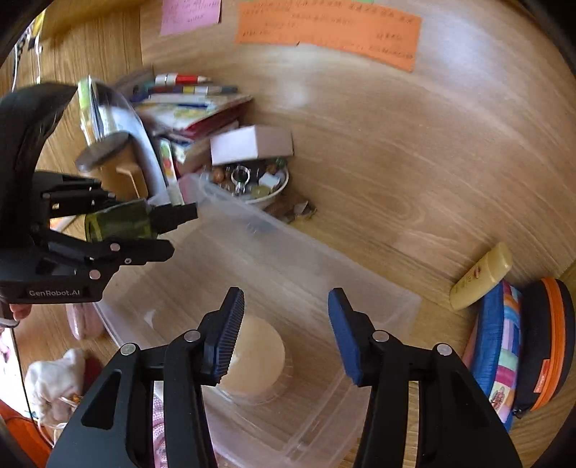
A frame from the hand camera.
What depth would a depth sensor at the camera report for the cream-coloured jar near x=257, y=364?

The camera is 11.6 centimeters from the cream-coloured jar near x=257, y=364.

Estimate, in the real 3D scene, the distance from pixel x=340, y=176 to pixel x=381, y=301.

~15.5 centimeters

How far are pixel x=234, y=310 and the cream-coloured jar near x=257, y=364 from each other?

It's about 4.7 centimeters.

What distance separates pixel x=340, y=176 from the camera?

The depth is 25.4 centimeters.

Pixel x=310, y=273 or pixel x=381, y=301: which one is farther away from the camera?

Pixel x=310, y=273 lies farther out.

